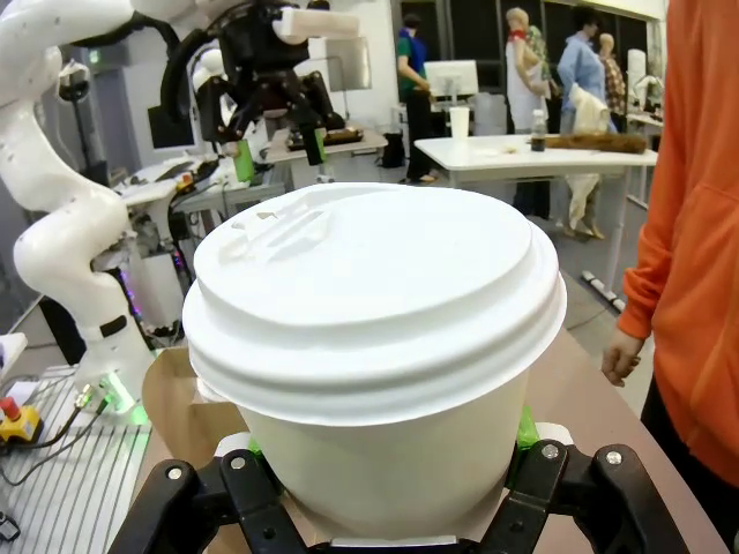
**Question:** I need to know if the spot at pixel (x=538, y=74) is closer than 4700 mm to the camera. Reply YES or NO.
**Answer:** YES

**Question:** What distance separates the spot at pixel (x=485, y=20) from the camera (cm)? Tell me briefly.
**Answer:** The depth of the spot at pixel (x=485, y=20) is 543.0 cm.

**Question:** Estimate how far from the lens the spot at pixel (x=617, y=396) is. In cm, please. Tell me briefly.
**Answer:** In this image, the depth of the spot at pixel (x=617, y=396) is roughly 45.4 cm.

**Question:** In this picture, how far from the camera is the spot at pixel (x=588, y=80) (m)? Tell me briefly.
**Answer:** The spot at pixel (x=588, y=80) is at a depth of 2.239 m.

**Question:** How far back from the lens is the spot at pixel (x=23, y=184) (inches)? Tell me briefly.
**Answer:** The camera sees the spot at pixel (x=23, y=184) at a depth of 19.0 in.

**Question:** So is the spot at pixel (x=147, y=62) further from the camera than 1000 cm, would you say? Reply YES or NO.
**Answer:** NO

